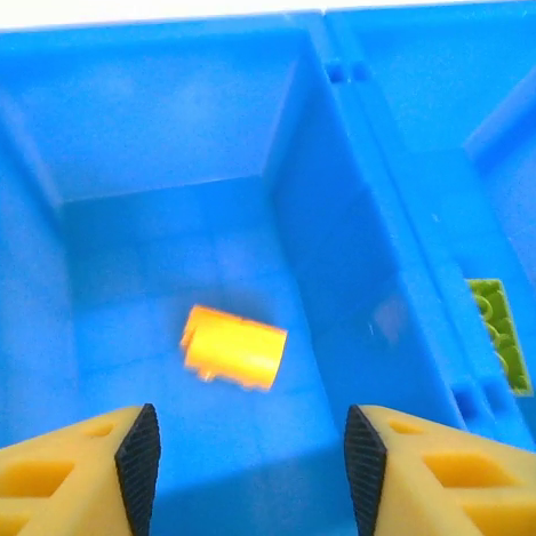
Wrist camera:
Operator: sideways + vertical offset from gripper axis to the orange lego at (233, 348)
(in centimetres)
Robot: left 0.7 / down 5.8
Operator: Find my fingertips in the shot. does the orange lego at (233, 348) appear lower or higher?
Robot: Higher
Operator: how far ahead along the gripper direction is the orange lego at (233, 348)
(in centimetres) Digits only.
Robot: 10.6
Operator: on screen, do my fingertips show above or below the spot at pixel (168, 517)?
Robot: Above
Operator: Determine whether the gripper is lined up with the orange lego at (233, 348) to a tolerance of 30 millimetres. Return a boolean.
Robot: False
